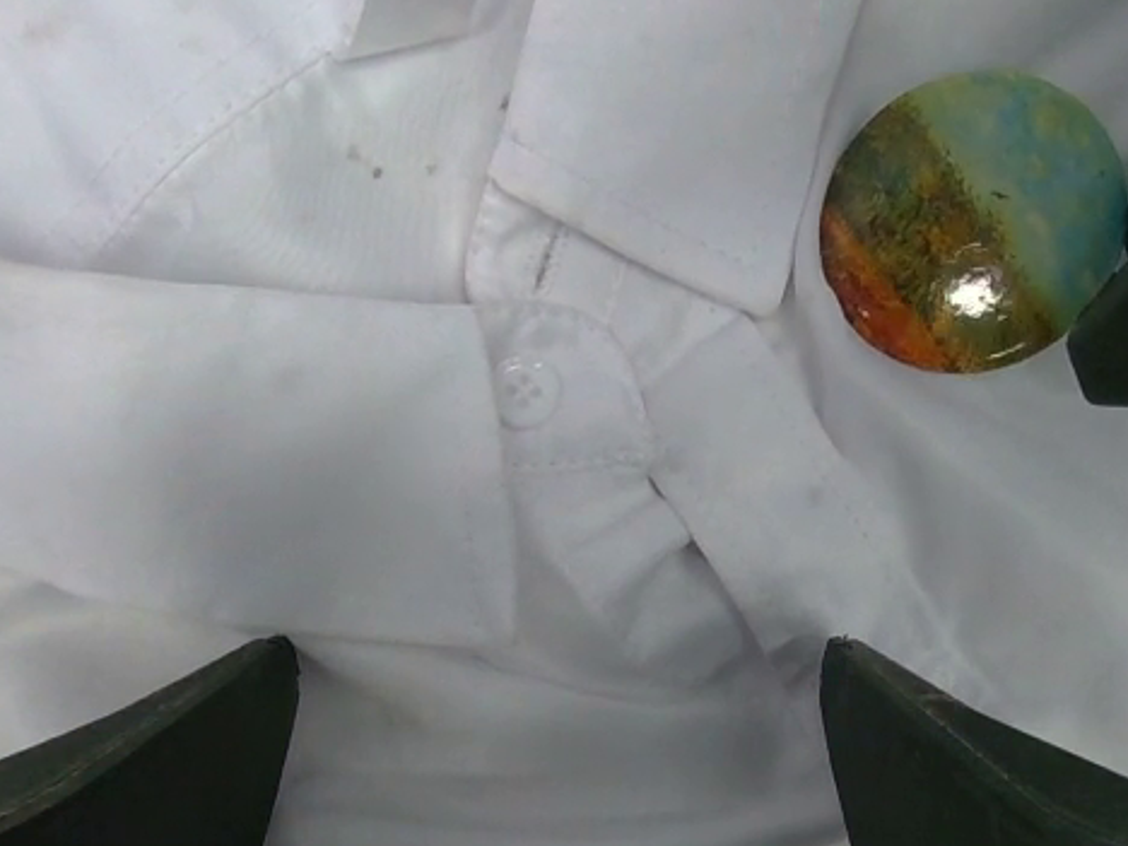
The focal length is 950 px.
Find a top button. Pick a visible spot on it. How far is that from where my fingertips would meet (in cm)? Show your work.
Where the fingertips would meet: pixel (553, 666), depth ≈ 14.9 cm
Top button: pixel (526, 379), depth ≈ 14.2 cm
Ahead = object depth - fingertip depth = 14.2 - 14.9 = -0.7 cm
Right of the fingertips ≈ -0.4 cm
Down from the fingertips ≈ -4.4 cm
Distance = √(ahead² + right² + down²) = √((-0.7)² + (-0.4)² + (-4.4)²) = 4.5 cm
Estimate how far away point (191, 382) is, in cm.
12.7
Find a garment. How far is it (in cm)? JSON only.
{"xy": [435, 360], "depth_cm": 13.2}
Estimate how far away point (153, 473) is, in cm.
12.8
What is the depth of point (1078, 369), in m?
0.12
